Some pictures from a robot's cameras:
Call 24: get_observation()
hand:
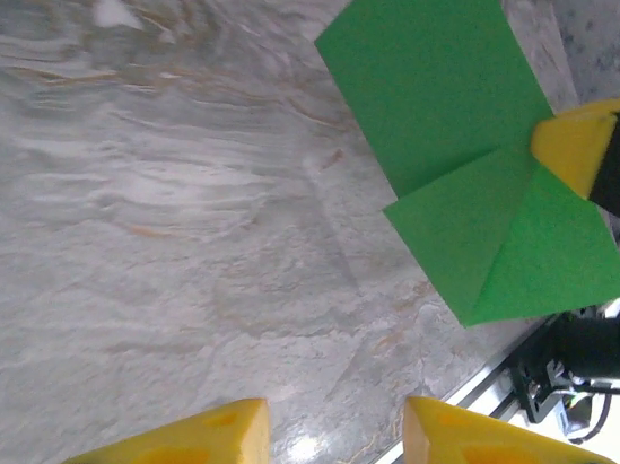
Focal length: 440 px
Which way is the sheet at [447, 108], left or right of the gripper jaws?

Right

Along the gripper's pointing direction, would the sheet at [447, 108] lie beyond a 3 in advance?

Yep

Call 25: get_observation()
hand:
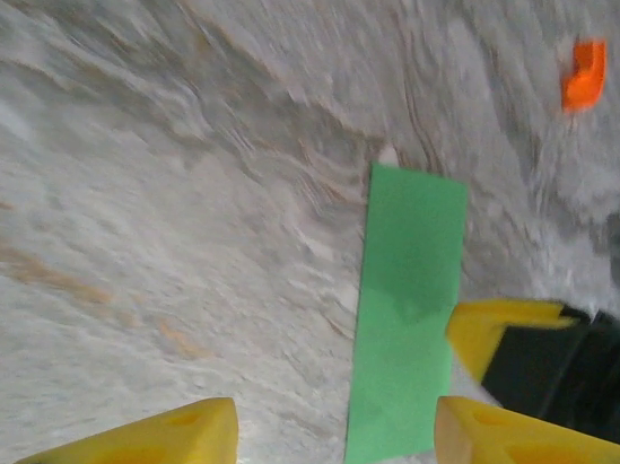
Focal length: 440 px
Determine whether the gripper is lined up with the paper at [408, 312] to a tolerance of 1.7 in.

Nope

